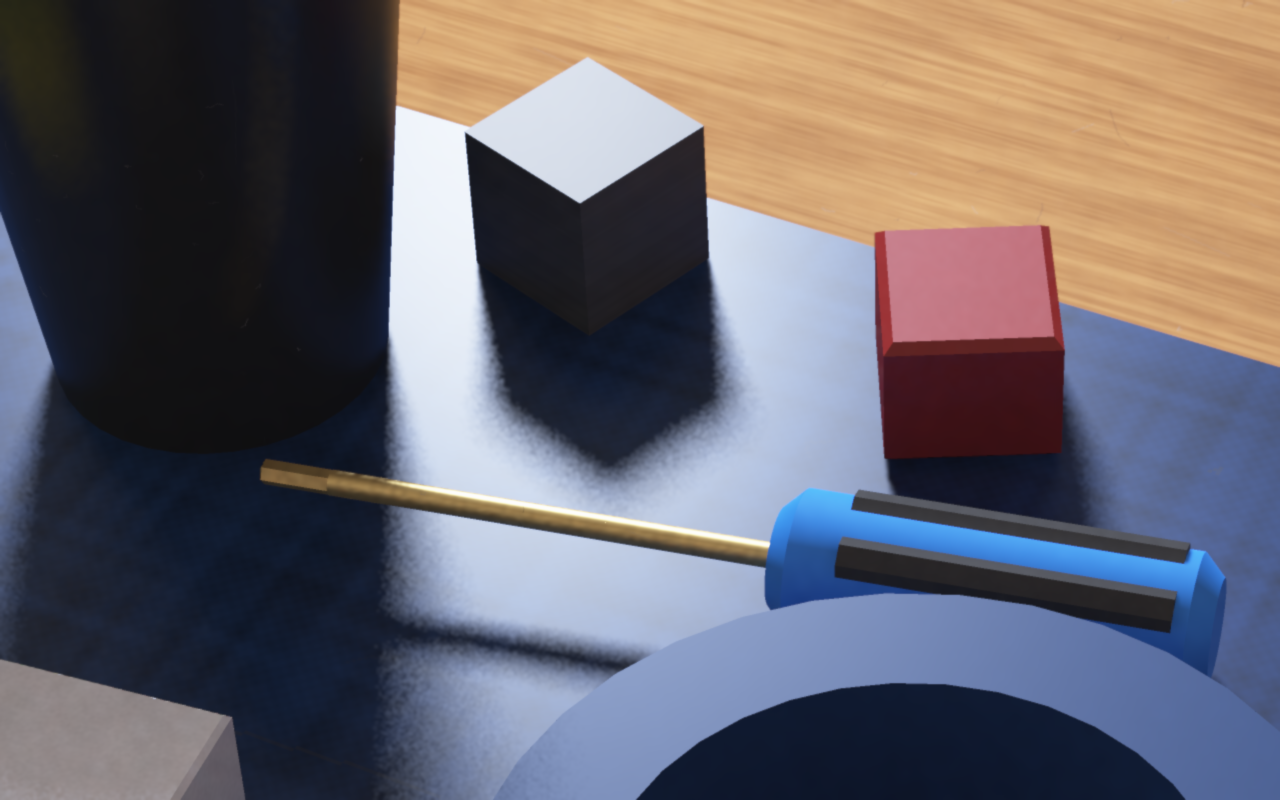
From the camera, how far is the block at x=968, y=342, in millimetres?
546 mm.
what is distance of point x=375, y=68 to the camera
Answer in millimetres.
538 mm.
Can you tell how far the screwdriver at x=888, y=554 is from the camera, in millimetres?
517 mm.
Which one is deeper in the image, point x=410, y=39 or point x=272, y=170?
Point x=410, y=39.
